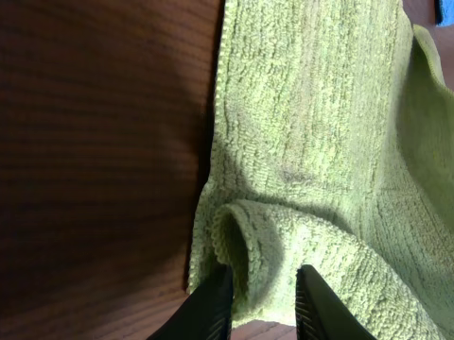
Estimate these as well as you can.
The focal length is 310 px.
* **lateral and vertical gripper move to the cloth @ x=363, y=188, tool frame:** right 7.3 centimetres, down 3.5 centimetres
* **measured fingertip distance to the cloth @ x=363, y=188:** 14.4 centimetres
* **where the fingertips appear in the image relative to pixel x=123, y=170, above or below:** below
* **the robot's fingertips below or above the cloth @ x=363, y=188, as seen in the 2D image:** below
